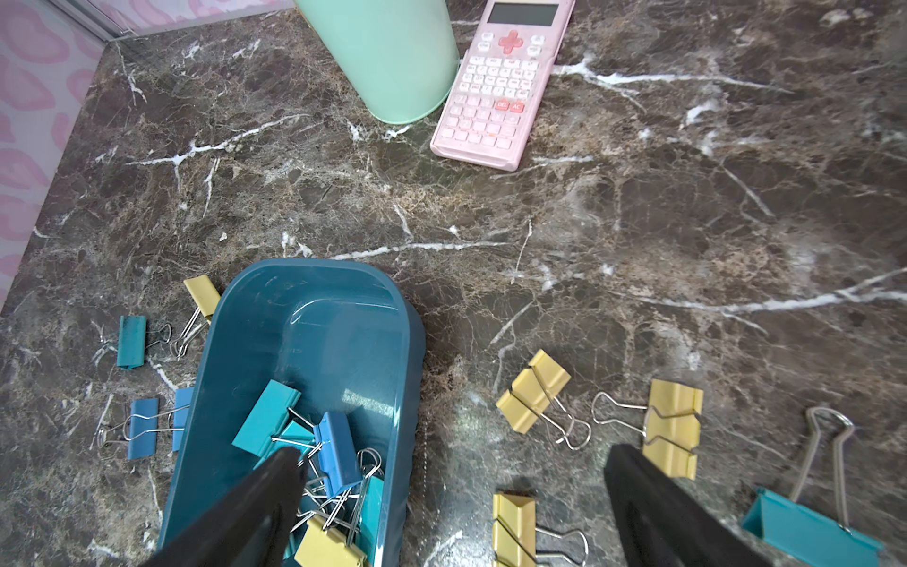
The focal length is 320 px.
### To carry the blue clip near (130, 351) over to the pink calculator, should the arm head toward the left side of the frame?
no

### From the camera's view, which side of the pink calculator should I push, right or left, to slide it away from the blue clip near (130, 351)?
left

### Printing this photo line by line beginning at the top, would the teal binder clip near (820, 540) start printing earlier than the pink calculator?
no

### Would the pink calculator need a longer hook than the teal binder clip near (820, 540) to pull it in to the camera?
yes

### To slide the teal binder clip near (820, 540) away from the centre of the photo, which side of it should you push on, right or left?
left

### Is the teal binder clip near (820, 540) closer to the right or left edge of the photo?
right

